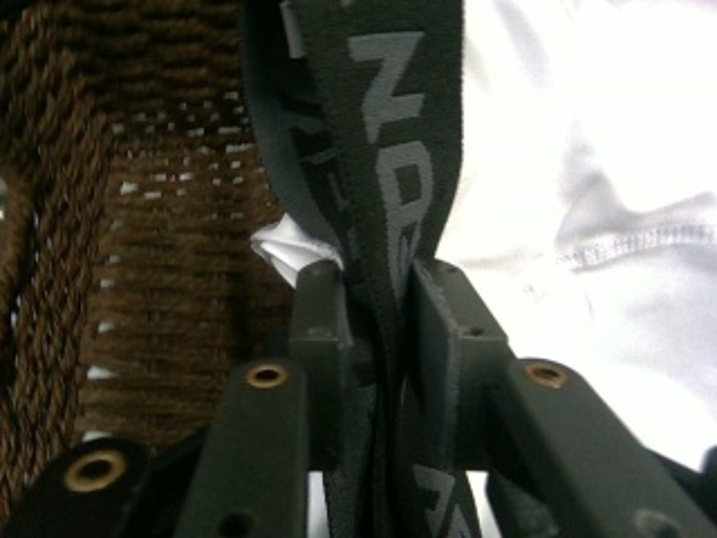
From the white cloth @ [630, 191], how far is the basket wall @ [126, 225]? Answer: 236 mm.
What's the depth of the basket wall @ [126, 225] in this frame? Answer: 235 mm.
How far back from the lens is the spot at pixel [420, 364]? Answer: 85 mm.
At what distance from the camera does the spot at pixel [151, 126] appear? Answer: 252 mm.
